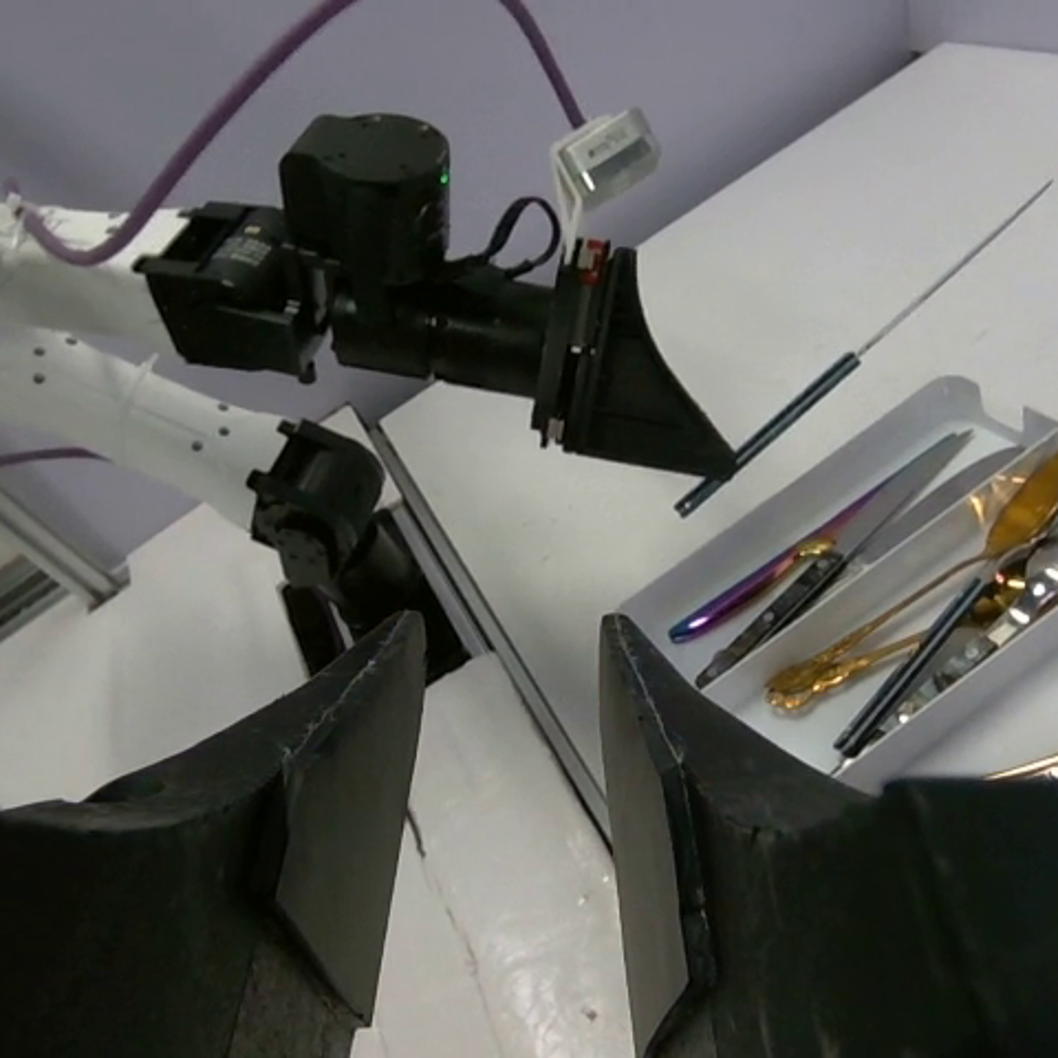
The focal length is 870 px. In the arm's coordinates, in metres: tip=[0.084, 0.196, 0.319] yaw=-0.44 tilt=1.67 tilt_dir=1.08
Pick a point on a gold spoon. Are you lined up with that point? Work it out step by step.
Gold spoon: at (1030, 512)
Going straight down, the gripper lands: below the picture
Gap right in the picture: about 0.153 m
Gap up in the picture: about 0.231 m
Picture right, in the arm's axes = (cos(yaw), sin(yaw)) = (cos(-0.44), sin(-0.44)) = (0.905, -0.426)
Picture up, in the arm's axes = (-sin(yaw), cos(yaw)) = (0.426, 0.905)
Move = gap right * picture right + gap up * picture up = 0.153 * (0.905, -0.426) + 0.231 * (0.426, 0.905) = (0.237, 0.144) m
Goal = tip + move = (0.084, 0.196) + (0.237, 0.144) = (0.321, 0.340) m
Length of the move = sqrt(0.237^2 + 0.144^2) = 0.277 m
Lined up (within 0.02 m)? 0.277 >= 0.02, so no
